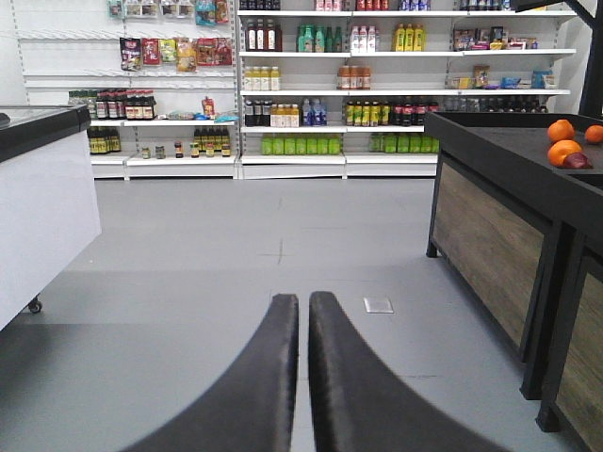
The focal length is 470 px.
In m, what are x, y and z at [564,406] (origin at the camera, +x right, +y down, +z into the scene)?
(0.695, 0.513, 1.220)

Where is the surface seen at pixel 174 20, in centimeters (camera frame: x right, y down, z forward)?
(-102.7, -158.3, 390.5)

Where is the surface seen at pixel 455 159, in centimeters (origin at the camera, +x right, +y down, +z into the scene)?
(68.9, -22.3, 205.1)

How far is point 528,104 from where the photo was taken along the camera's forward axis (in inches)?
157.05

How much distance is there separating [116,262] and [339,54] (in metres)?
2.391

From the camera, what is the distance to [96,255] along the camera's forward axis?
2.489 m

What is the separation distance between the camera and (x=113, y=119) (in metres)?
3.897

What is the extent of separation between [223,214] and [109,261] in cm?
87.4

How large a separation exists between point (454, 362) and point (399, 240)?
110.7cm

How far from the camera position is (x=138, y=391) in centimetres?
148.9

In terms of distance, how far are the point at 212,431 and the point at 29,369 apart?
1845 millimetres

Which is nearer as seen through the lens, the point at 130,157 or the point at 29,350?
the point at 29,350

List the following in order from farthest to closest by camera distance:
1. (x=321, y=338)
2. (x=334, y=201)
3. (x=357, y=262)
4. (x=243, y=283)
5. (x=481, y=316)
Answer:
(x=334, y=201), (x=357, y=262), (x=243, y=283), (x=481, y=316), (x=321, y=338)

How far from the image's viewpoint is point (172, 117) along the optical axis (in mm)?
3978

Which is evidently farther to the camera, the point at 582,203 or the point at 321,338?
the point at 582,203

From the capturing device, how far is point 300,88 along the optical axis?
13.244 feet

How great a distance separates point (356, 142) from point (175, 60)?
1.706 metres

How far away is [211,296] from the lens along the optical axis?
207.0 centimetres

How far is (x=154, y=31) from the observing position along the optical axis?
3.931 meters

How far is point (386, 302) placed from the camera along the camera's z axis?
6.629ft

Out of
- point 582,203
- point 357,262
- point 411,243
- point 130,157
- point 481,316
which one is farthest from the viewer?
point 130,157

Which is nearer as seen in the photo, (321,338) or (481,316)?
(321,338)

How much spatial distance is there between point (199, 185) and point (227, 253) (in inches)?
55.36
